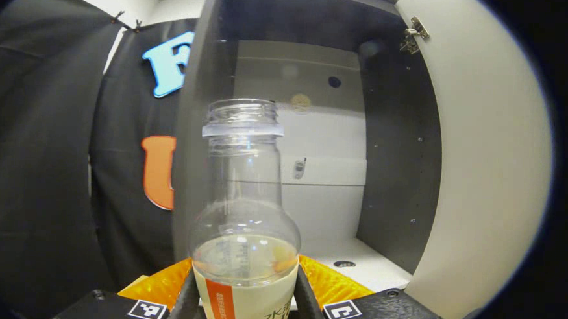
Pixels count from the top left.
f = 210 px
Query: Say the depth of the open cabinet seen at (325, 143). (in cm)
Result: Estimated at 48.5 cm.
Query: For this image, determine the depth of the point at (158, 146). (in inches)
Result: Depth: 23.8 in.
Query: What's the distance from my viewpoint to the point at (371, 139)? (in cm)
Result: About 47.6 cm.
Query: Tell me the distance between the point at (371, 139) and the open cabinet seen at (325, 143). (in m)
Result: approx 0.118 m
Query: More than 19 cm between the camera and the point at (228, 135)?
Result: No.
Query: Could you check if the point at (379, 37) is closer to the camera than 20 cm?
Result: No.
